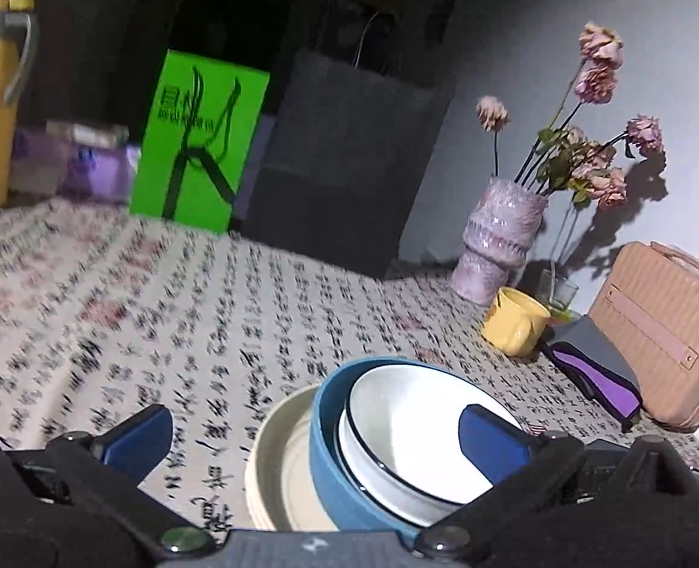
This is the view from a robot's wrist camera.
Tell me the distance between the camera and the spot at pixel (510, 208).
It's about 795 mm away.

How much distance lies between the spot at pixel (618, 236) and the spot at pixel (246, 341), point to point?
roughly 924 mm

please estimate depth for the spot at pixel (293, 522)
Estimated at 258 mm.

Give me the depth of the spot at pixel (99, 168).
Depth: 663 mm.

